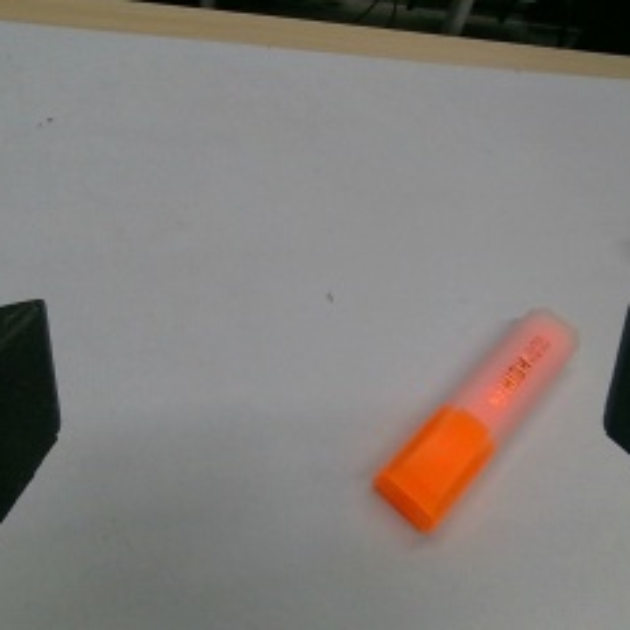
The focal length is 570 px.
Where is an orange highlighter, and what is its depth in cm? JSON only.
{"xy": [426, 476], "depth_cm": 18.7}
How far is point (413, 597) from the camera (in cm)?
17.2
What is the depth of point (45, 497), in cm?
16.9
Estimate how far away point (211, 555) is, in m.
0.168
